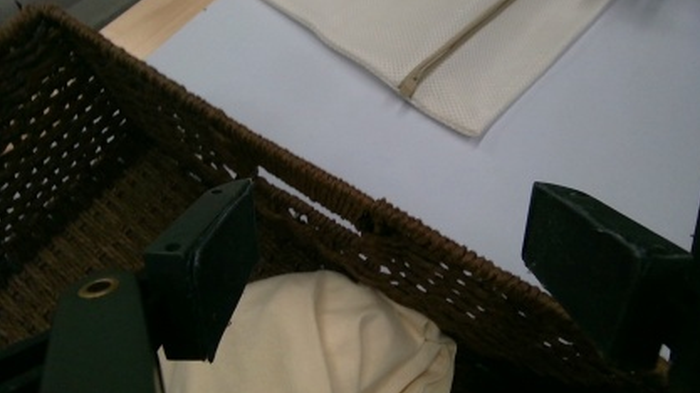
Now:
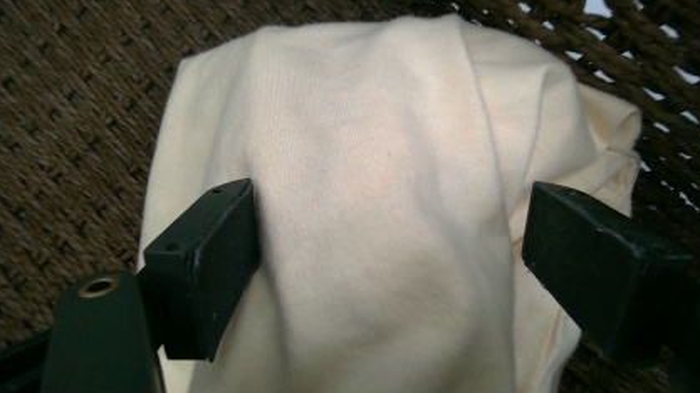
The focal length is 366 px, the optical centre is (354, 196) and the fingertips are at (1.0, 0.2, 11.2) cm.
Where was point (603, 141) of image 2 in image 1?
[420, 336]
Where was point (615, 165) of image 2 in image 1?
[433, 350]
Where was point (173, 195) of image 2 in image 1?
out of view
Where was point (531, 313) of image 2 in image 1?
out of view
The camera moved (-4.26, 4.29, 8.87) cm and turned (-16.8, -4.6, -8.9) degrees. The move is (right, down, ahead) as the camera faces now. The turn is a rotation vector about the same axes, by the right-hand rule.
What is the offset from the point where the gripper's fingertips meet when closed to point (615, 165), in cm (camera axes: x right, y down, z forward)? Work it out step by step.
Same point in image 1: (433, 350)
Lens distortion: small
Corrected for the turn = (433, 350) rotated by (16.8, 4.6, 8.9) degrees = (441, 248)
Parallax in x = 441 - 615 = -174 px
Pixels from centre = 441 - 354 = 87 px
Depth = (focal length * move right - pixels from centre * move ahead) / parallax = (366 * (-4.26) - 87 * 8.87) / (-174) = (-1559.16 - 771.69) / (-174) = -2330.85 / (-174) = 13.4 cm
Right of the camera: about 9.7 cm
Down from the camera: about -1.2 cm
From the fingertips = (right, down, depth) - fingertips = (9.7, -1.2, 13.4) - (1.0, 0.2, 11.2) = (8.7, -1.4, 2.2) cm
Between the fingers? no
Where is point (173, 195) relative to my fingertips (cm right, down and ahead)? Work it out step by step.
Same point in image 1: out of view, so can't triangulate
Depth: about 14.3 cm
Right of the camera = (x - centre x) * depth / focal length = (173 - 354) * 14.3 / 366 = -7.1 cm
Down from the camera = (y - centre y) * depth / focal length = (195 - 196) * 14.3 / 366 = 0.0 cm
From the fingertips = (right, down, depth) - fingertips = (-7.1, 0.0, 14.3) - (1.0, 0.2, 11.2) = (-8.1, -0.2, 3.1) cm
Between the fingers? no
